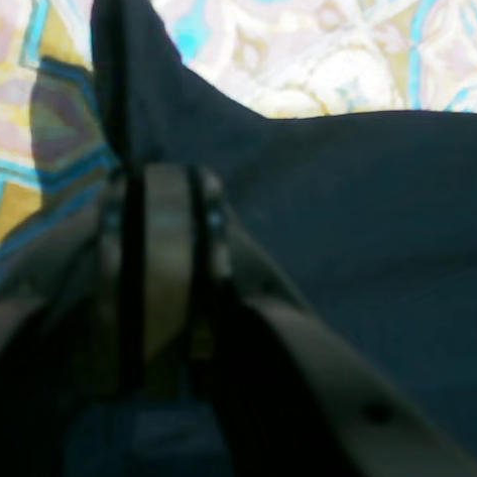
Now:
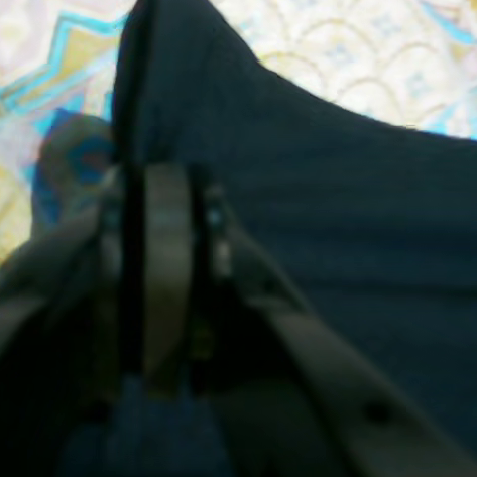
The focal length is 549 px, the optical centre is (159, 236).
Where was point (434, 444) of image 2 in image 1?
on the gripper
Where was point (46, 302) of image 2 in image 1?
on the gripper
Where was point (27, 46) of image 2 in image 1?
out of view
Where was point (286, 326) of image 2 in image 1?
on the gripper
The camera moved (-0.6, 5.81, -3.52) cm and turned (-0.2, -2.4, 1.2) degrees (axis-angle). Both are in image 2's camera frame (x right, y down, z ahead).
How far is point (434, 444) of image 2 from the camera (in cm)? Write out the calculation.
Same point in image 1: it moves with the camera, so can't triangulate
Depth ≈ 6.1 cm
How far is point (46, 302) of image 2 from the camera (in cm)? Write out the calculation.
Same point in image 1: it moves with the camera, so can't triangulate
Depth ≈ 8.3 cm
